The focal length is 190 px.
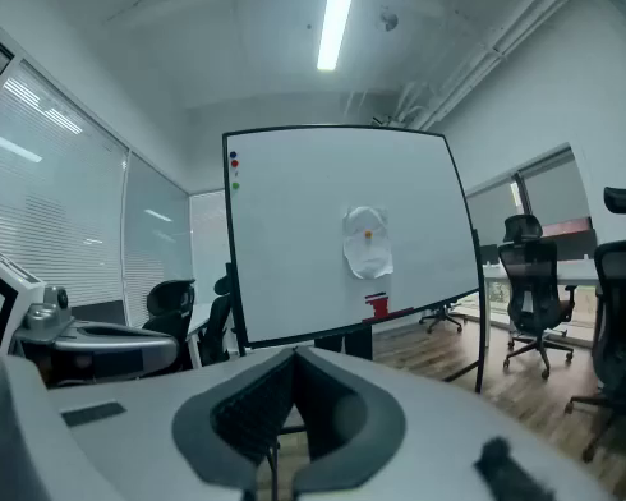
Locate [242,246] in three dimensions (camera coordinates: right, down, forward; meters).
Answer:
(-0.267, -0.017, 0.695)

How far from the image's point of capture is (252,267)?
69.3 cm

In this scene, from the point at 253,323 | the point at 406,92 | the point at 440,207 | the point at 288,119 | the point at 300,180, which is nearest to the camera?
the point at 253,323

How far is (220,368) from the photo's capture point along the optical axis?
72 mm

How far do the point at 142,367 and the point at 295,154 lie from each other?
2.745 feet

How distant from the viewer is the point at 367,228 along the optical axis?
0.780 m

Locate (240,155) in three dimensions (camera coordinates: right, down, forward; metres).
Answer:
(-0.298, -0.404, 0.729)

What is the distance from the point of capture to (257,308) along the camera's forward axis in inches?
26.83

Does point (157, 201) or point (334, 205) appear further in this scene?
point (157, 201)

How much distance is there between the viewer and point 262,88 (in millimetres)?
2224

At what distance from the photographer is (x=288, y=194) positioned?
744 mm

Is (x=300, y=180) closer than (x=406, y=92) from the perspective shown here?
Yes

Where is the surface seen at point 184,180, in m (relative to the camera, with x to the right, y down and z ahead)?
(-1.914, -1.066, 2.447)

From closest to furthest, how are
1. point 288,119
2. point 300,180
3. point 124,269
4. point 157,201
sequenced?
point 300,180
point 124,269
point 157,201
point 288,119

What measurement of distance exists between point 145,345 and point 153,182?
2.441m

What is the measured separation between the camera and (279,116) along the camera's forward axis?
2.662 meters

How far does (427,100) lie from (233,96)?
9.103 ft

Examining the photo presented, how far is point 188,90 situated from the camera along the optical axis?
6.182ft

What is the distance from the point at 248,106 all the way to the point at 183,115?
1.043 metres

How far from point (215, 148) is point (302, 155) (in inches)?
103.42

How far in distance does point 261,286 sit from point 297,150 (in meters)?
0.587

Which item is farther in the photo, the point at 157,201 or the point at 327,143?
the point at 157,201

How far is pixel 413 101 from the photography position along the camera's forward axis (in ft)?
7.346
